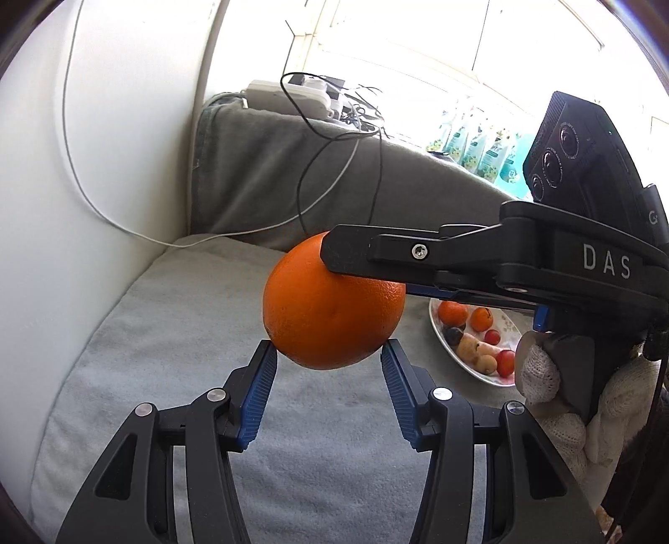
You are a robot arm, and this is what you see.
- what depth is pixel (182, 337) at
Give it in metres.
- 0.221 meters
- Estimate the distance between the camera and pixel (413, 115). Give it in metres.
- 0.923 meters
- Find the depth of pixel (358, 130). Give it in metres.
- 0.312 meters
- Between pixel (298, 452) and pixel (466, 113), what's closest to the camera?
- pixel (298, 452)
- Say which is nearer to the lens: pixel (262, 238) or pixel (354, 334).
- pixel (354, 334)
